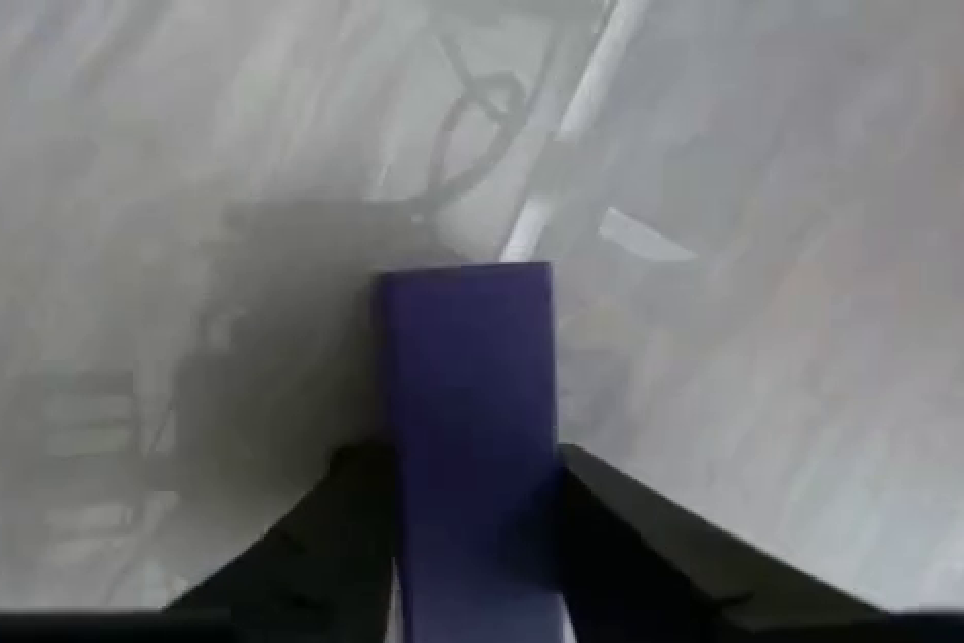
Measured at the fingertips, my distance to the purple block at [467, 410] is 2.2 cm.
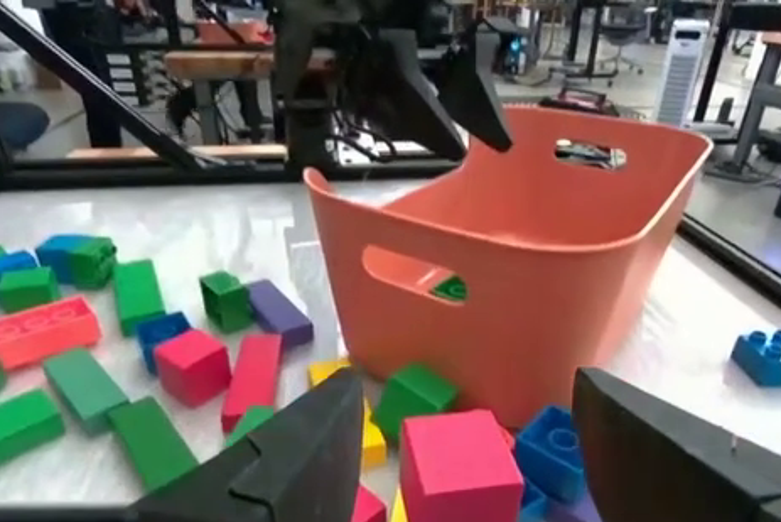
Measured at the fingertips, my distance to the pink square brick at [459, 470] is 5.5 cm.
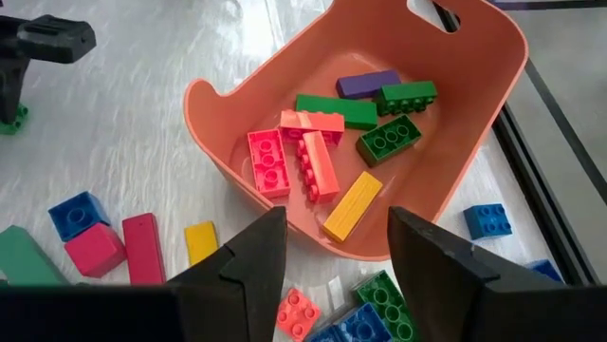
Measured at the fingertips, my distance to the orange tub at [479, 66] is 27.4 cm.
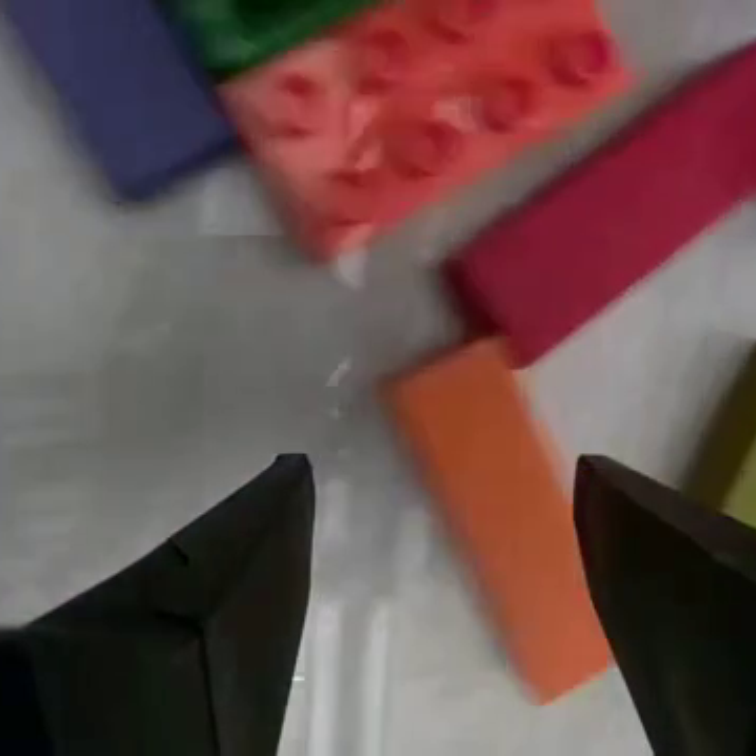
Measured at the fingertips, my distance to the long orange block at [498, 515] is 2.8 cm.
